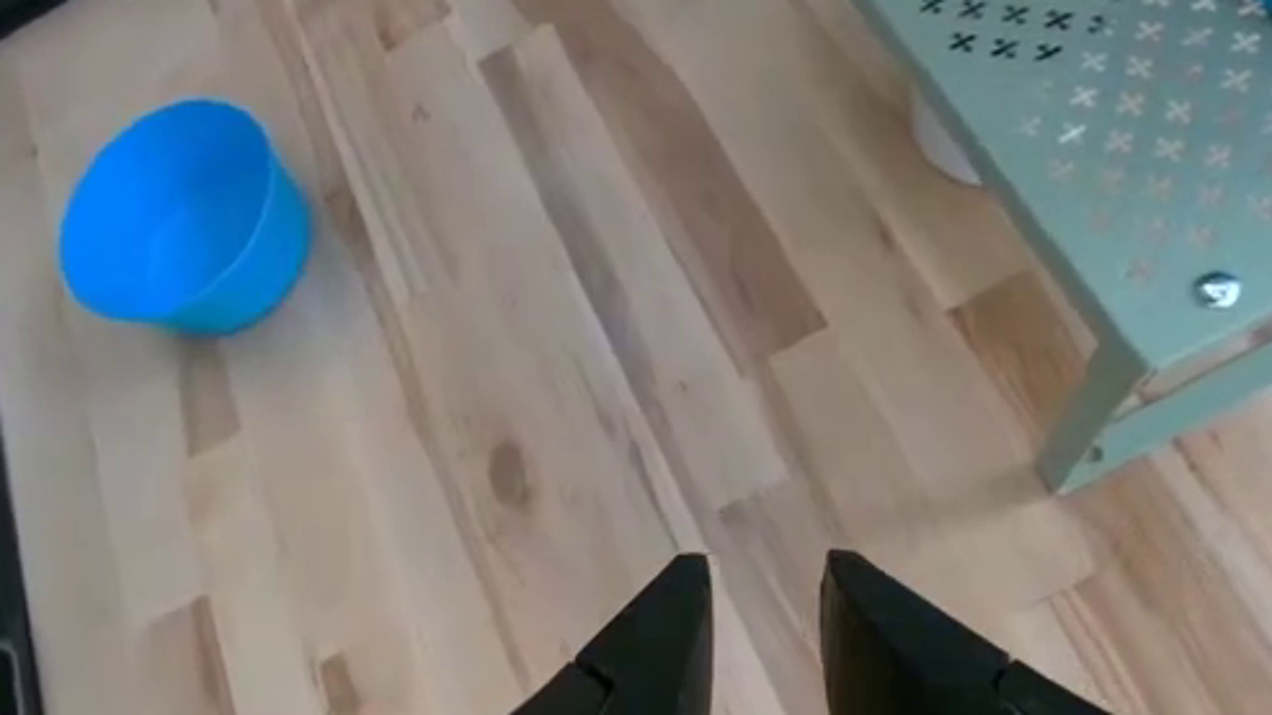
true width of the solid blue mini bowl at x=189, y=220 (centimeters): 12
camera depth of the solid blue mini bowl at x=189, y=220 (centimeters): 45
